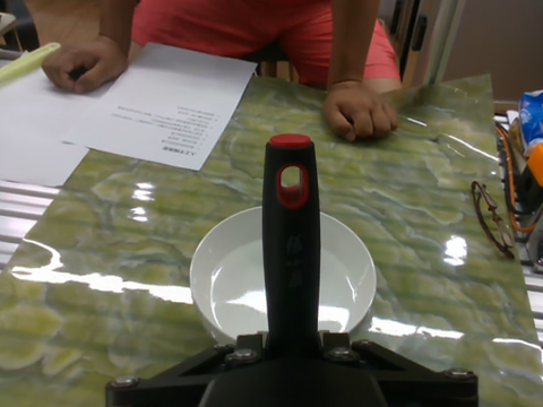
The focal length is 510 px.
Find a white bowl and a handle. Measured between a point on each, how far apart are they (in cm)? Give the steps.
White bowl: pixel (225, 270), depth: about 55.0 cm
Handle: pixel (291, 202), depth: about 16.6 cm
Difference across the image: about 11.0 cm
Depth difference = 55.0 - 16.6 = 38.4 cm
Straight-line distance = sqrt(difference across the image^2 + depth difference^2) = sqrt(11.0^2 + 38.4^2) = 39.9 cm
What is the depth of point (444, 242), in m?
0.662
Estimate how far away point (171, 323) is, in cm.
54.4
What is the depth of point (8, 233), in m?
0.617
